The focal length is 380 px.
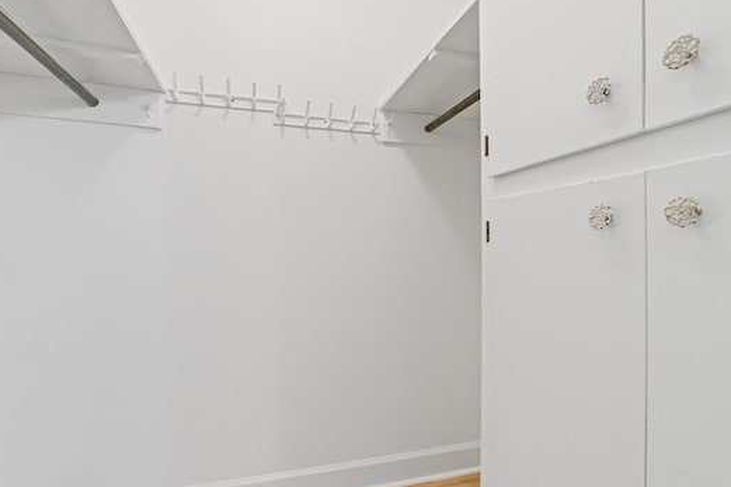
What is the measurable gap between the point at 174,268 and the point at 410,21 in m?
1.66

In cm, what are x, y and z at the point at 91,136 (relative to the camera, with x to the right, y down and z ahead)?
(-108, -42, 145)

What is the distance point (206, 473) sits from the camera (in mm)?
1583

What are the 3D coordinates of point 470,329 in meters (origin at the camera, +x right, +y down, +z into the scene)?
(0.54, 0.44, 2.01)

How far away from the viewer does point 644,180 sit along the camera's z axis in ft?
2.14

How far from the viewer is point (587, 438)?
0.76 meters

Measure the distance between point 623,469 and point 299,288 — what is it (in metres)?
1.31

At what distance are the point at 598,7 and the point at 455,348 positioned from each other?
1607 mm

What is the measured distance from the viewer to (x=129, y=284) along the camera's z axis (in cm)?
150

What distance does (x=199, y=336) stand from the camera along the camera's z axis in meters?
1.59

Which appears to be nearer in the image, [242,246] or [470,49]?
[470,49]

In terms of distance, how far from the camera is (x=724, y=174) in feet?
1.80

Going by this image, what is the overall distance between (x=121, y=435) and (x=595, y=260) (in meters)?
1.74

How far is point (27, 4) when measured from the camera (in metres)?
1.01

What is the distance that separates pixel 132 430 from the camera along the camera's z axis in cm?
149

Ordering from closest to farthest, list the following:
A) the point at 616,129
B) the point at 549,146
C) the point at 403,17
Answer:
the point at 616,129 < the point at 549,146 < the point at 403,17

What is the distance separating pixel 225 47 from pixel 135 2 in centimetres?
38

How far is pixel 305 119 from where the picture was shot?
1742mm

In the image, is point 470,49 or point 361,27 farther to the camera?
point 361,27

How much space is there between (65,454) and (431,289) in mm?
1661

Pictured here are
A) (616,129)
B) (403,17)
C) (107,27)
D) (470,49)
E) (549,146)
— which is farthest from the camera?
(403,17)

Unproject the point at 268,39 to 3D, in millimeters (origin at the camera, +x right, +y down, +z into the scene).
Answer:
(-447, -934, 1711)

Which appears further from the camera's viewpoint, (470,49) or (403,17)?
(403,17)
